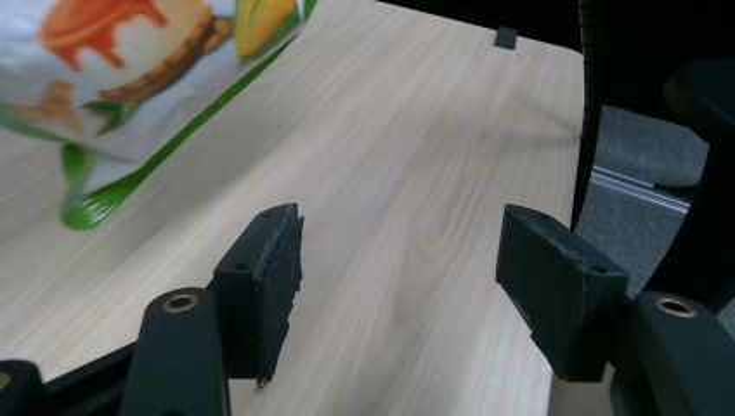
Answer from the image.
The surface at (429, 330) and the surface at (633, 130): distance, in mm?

Somewhere around 1555 millimeters.

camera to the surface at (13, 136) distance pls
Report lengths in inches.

Close to 9.6 inches.

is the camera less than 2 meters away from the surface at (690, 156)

yes

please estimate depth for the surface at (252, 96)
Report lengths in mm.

It's roughly 288 millimeters from the lens.

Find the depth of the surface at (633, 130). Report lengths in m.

The depth is 1.364 meters.

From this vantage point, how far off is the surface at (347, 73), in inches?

Roughly 12.5 inches from the viewpoint.

